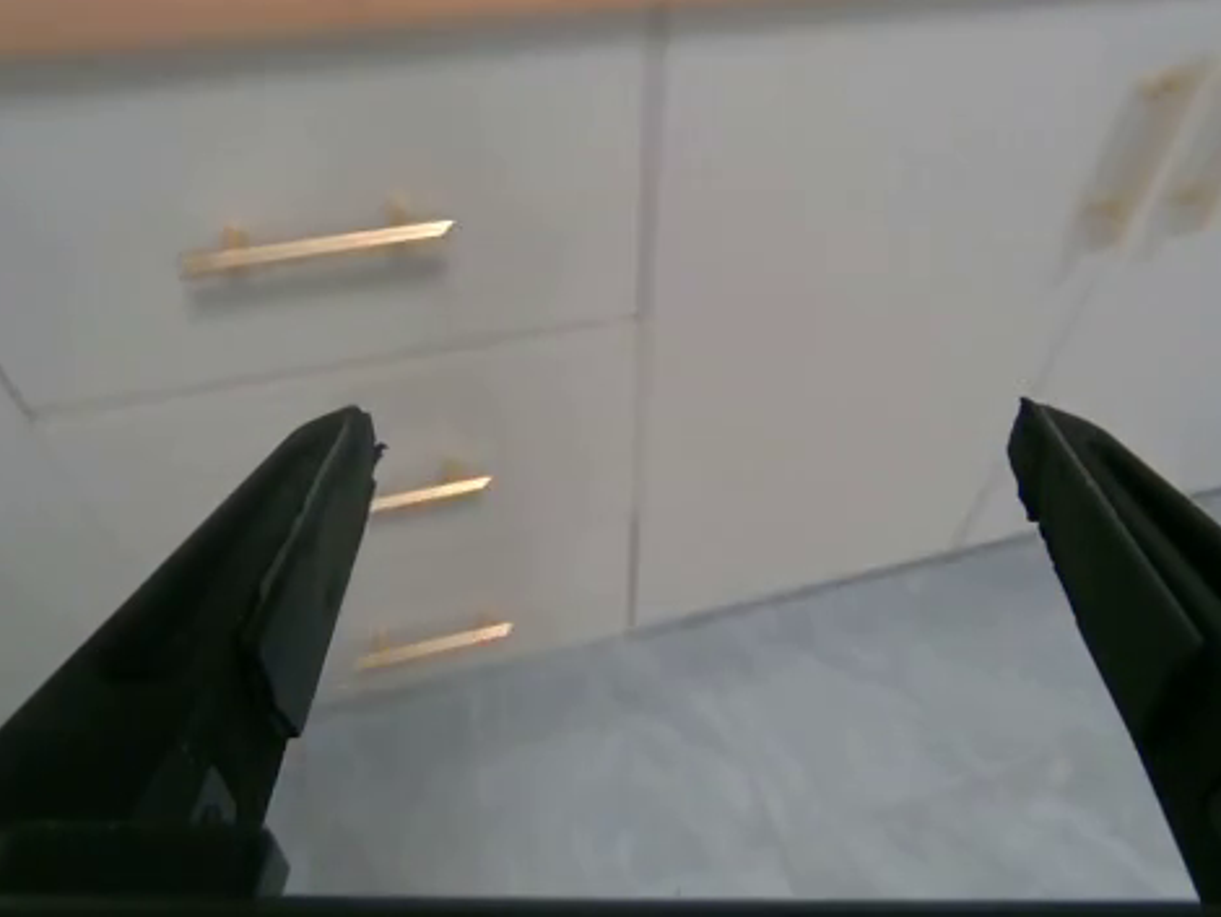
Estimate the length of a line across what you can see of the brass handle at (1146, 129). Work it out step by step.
Real size ≈ 13.8 cm
Edges: (1091, 242), (1179, 65)
Size in the image = √((1179 - 1091)² + (242 - 65)²) = 198 px
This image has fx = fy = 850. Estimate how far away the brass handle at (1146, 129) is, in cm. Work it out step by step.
Depth = focal length × real size / size in the image = 850 × 13.8 / 198 = 59.2 cm
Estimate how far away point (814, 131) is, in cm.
52.5
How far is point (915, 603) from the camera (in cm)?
100.1
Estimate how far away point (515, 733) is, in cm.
89.3
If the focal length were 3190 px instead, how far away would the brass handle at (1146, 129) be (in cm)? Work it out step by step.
Depth = focal length × real size / size in the image = 3190 × 13.8 / 198 = 222.3 cm
